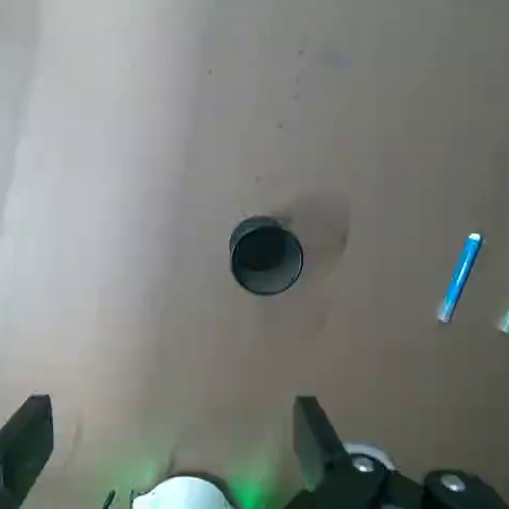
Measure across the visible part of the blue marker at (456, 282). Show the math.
Real size: about 13.9 cm
Edge pixels: (441, 321), (477, 233)
Size in pixels = sqrt((477 - 441)^2 + (321 - 233)^2) = 95 px
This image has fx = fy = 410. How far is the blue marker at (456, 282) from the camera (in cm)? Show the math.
Distance from the camera = focal length * real size / size in pixels = 410 * 13.9 / 95 = 60.0 cm
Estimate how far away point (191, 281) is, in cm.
61.5
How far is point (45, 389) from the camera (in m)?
0.667
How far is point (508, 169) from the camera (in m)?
0.559
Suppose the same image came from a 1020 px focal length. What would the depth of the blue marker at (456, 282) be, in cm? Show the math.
Distance from the camera = focal length * real size / size in pixels = 1020 * 13.9 / 95 = 149.2 cm
